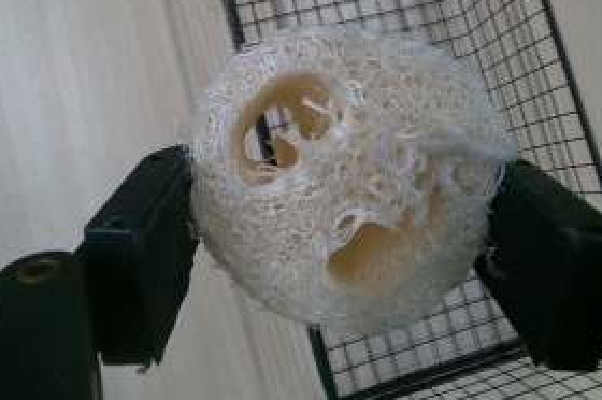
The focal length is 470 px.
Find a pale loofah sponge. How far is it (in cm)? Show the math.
Location: (345, 224)
Opposite edges: (192, 120), (486, 228)
Size in the image = sqrt((486 - 192)**2 + (228 - 120)**2) = 313 px
Physical size ~ 5.5 cm
Distance = focal length * physical size / size in the image = 470 * 5.5 / 313 = 8.3 cm
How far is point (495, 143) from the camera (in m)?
0.077
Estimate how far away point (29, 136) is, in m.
0.262
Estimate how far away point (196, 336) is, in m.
0.258
